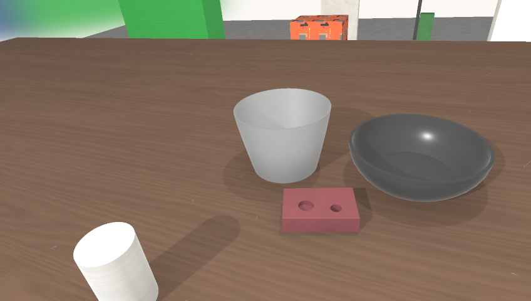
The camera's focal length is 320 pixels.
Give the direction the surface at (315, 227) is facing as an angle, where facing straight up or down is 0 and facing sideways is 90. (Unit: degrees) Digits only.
90
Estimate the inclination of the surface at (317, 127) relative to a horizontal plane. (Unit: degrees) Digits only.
82
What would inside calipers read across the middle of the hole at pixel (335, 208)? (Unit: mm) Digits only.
9
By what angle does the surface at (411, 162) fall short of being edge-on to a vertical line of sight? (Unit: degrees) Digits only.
90
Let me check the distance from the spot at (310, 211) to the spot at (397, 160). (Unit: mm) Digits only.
132
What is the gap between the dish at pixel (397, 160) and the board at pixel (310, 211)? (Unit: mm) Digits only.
16
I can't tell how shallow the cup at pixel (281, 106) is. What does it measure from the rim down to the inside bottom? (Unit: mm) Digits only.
67
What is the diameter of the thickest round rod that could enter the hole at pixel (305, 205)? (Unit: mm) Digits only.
13
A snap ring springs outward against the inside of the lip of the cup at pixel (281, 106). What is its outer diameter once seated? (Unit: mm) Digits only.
94
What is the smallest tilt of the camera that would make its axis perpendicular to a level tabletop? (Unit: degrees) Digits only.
58
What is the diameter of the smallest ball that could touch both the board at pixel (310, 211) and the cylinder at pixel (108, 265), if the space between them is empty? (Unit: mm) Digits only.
104
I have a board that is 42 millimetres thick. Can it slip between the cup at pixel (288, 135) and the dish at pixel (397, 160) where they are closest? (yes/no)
no
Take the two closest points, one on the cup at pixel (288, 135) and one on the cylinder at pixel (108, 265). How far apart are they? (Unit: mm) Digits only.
128
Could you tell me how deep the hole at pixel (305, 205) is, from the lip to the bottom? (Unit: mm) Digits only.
4
